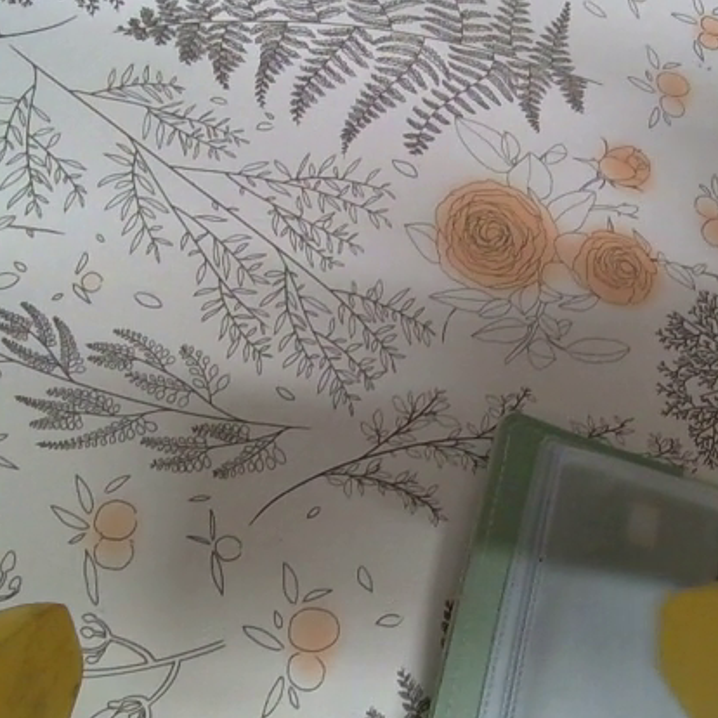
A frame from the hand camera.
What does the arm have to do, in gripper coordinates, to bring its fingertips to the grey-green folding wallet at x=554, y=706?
Right 3.8 centimetres / down 8.1 centimetres / forward 5.2 centimetres
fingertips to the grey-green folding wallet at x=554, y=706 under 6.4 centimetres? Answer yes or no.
No
